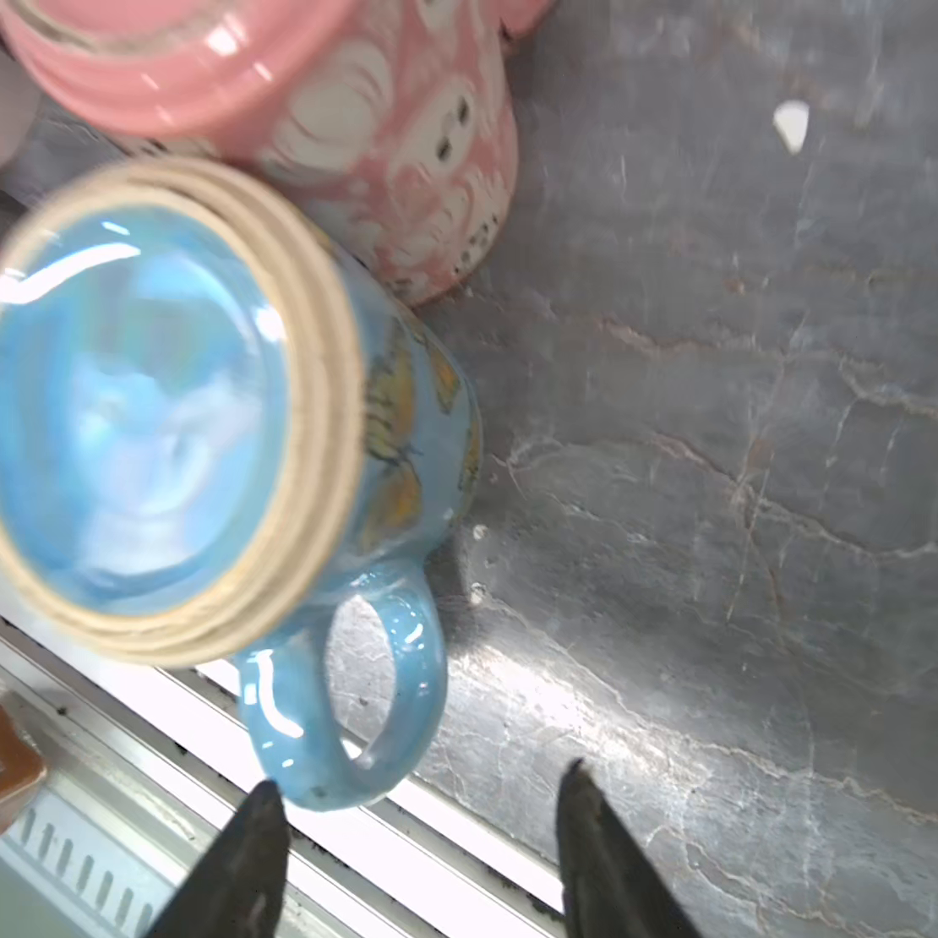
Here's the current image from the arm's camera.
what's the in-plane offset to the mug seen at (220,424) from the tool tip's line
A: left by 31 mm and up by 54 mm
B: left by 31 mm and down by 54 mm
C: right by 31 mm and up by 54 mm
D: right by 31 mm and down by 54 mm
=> A
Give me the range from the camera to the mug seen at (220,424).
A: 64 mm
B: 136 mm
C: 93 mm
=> C
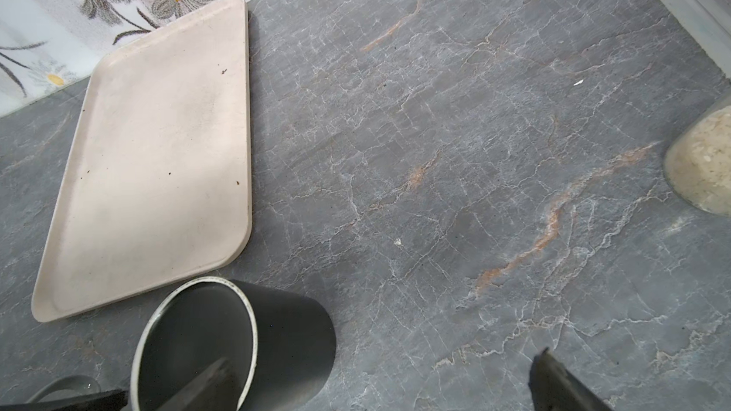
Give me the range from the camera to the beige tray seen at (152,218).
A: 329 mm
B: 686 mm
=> A
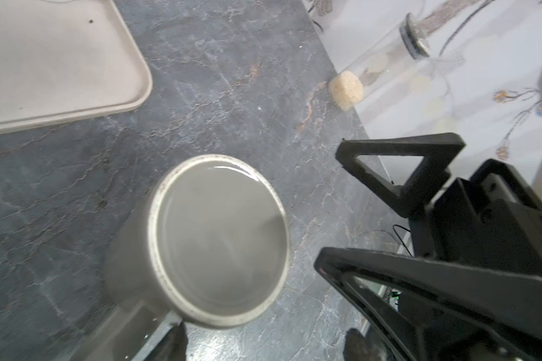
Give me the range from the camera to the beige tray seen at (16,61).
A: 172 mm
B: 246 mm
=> A
